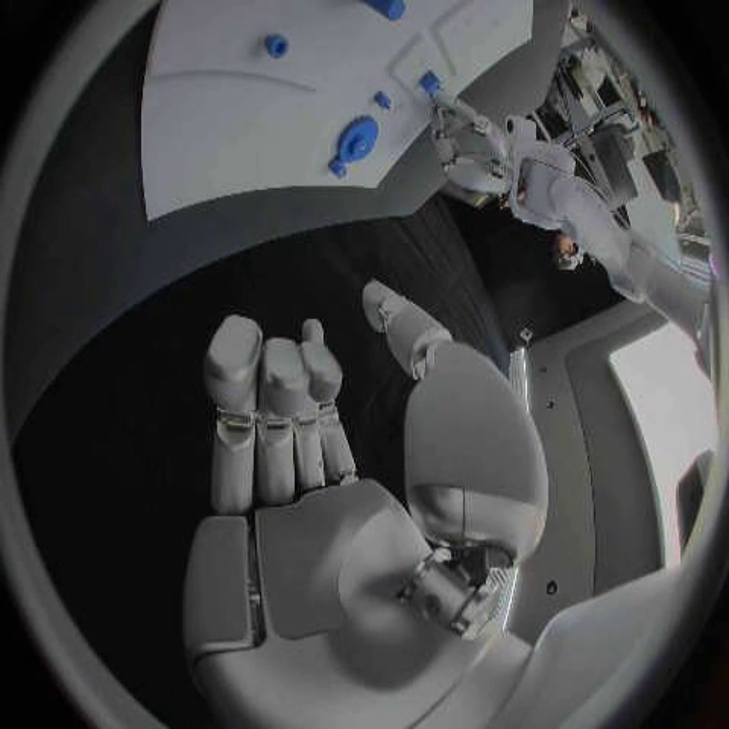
In this photo, of the surface at (515, 266) and the surface at (240, 184), the more distant one is the surface at (515, 266).
The depth of the surface at (380, 164) is 0.3 m.
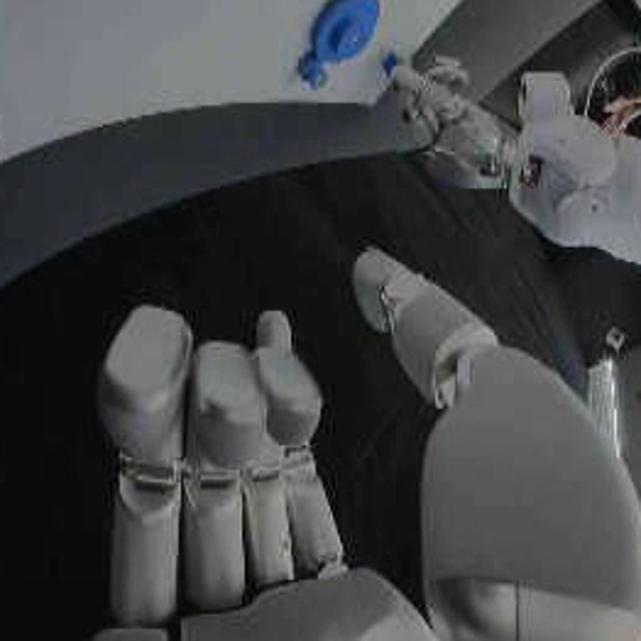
In this photo, of the surface at (468, 218) and the surface at (167, 167), the more distant one is the surface at (468, 218).
The depth of the surface at (639, 355) is 2.2 m.
